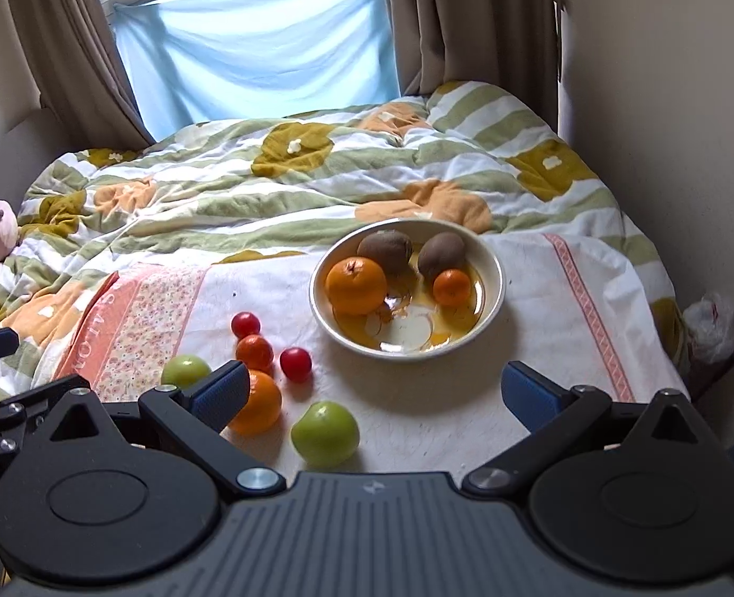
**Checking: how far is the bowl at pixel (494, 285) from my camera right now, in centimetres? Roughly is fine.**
39 cm

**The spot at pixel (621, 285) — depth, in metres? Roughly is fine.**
0.37 m

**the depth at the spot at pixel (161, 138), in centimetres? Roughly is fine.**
152 cm

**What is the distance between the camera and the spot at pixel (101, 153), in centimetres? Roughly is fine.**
128 cm

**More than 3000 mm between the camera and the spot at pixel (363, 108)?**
no

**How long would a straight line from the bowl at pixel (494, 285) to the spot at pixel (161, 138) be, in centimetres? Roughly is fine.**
170 cm

